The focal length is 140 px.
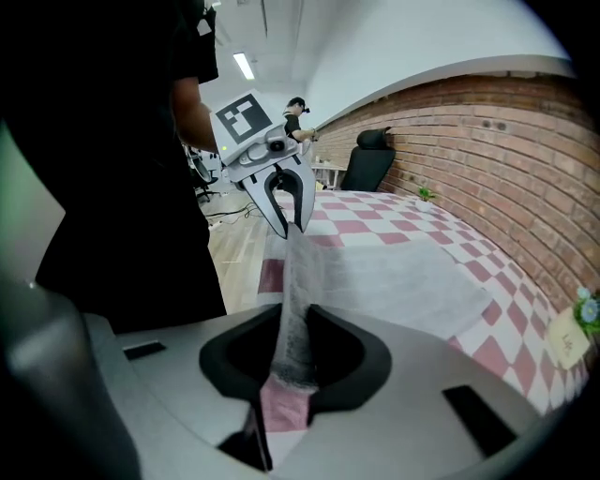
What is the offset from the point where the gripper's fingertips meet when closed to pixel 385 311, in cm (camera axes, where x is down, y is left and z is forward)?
(4.0, -11.3, 4.1)

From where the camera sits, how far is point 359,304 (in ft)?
0.504

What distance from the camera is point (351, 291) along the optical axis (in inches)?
6.61

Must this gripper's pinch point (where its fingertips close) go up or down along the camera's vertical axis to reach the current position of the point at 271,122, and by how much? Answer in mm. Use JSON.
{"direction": "up", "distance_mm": 192}

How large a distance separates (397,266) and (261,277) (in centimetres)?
22.3

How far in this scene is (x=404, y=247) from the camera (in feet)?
0.833

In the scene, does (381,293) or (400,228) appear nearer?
(381,293)

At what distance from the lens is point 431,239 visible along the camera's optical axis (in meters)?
0.290

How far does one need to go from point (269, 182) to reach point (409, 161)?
3.259ft

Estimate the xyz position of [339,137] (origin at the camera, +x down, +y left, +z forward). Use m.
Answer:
(-1.426, -0.565, 1.750)

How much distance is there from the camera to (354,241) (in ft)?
0.912

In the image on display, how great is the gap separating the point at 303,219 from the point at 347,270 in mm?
100

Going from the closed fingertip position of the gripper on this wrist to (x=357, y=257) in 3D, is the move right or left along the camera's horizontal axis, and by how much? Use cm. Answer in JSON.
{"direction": "right", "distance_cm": 10.5}

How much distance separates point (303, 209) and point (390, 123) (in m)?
1.221

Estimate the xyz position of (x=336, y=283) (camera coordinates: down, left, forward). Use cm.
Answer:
(6.1, -4.6, 17.6)

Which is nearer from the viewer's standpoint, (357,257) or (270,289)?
(270,289)

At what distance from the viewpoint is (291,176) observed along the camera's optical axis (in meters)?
0.189

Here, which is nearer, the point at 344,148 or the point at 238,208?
the point at 344,148

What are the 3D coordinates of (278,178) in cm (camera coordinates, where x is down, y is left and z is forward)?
(-8.5, 3.1, 19.6)

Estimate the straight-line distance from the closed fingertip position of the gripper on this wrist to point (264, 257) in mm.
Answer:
137

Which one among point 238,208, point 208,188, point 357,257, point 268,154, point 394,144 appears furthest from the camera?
point 208,188

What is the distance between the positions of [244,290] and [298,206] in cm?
107.5

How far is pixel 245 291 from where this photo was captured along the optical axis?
103.8 cm

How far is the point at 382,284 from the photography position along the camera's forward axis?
18.2cm

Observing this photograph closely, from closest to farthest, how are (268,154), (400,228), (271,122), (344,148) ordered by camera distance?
(271,122) → (268,154) → (400,228) → (344,148)

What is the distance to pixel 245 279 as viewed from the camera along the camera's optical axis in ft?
3.718

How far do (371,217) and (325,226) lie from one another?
0.164 m
